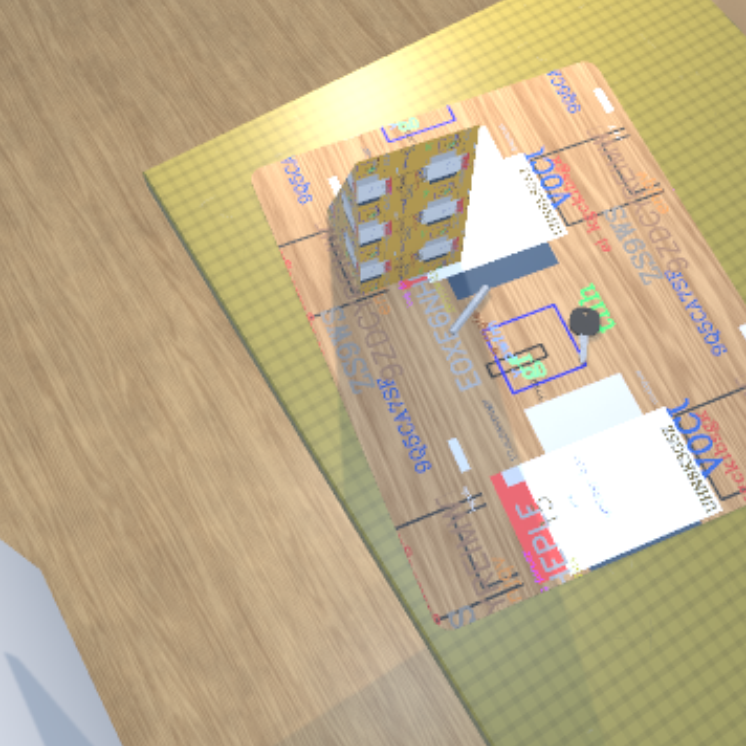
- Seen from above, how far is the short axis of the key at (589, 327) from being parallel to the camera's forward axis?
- 81 degrees
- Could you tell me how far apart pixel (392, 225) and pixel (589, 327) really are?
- 19.0cm
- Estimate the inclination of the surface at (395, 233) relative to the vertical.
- 0 degrees
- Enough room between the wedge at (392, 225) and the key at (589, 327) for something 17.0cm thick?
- No
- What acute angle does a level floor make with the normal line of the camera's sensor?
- 67 degrees
